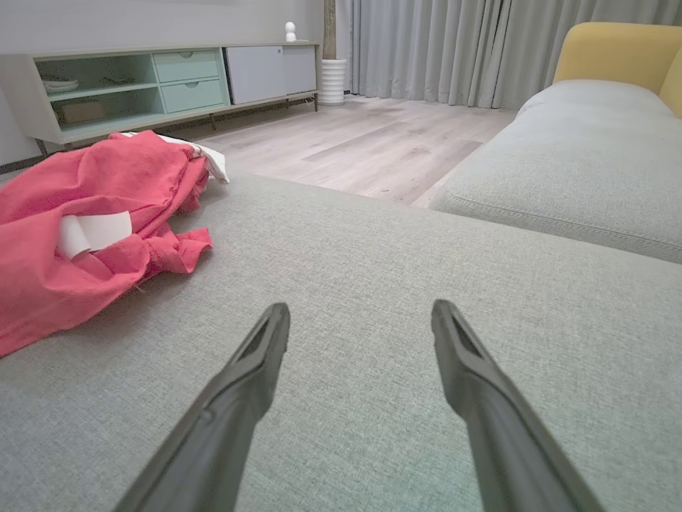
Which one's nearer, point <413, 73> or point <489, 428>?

point <489, 428>

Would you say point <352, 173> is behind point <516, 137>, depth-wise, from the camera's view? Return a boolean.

True

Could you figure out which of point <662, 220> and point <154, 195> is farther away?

point <662, 220>

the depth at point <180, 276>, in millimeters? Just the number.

273

